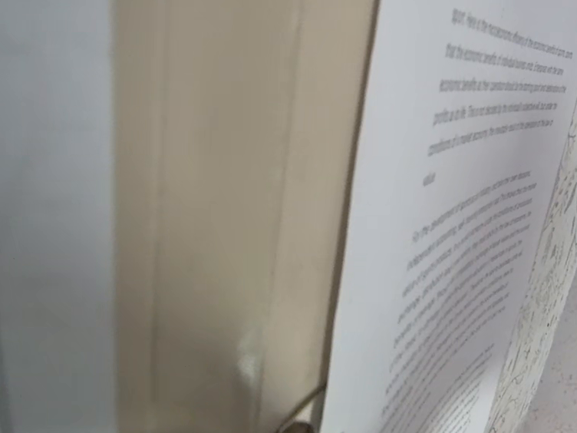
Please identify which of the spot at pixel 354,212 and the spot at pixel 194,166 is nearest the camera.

The spot at pixel 194,166.

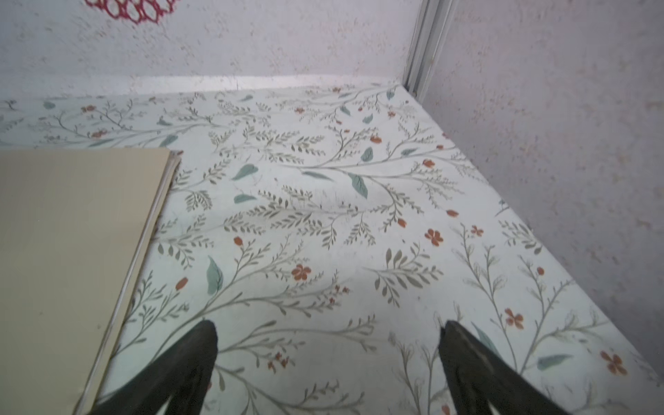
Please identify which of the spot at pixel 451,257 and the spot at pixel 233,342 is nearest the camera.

The spot at pixel 233,342.

